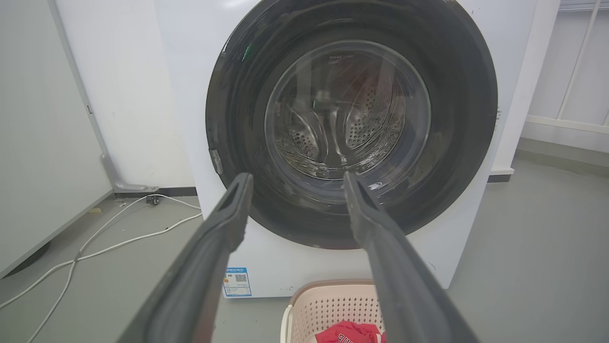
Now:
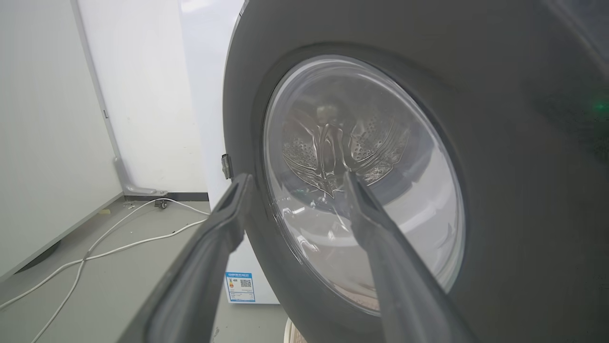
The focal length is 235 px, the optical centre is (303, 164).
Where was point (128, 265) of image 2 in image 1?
[121, 263]
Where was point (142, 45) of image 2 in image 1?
[123, 35]
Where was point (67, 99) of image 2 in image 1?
[48, 95]
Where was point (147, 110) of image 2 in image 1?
[133, 104]
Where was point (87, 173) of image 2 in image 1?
[74, 171]
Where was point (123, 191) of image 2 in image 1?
[113, 189]
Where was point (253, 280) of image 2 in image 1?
[248, 274]
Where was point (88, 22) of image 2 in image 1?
[65, 13]
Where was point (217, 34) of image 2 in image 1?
[196, 17]
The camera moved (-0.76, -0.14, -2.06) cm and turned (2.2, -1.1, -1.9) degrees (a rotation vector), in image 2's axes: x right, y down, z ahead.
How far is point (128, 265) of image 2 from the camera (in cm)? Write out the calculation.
In image 1: (121, 263)
Lens distortion: small
Corrected for the turn = (121, 263) rotated by (-2.2, 1.1, 1.9) degrees = (122, 266)
Shift in x = 122 - 128 = -6 px, too small to triangulate
Estimated depth ≈ 81.9 cm
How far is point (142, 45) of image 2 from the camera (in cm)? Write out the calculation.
In image 1: (123, 35)
Lens distortion: too large to triangulate
Estimated depth ≈ 92.5 cm
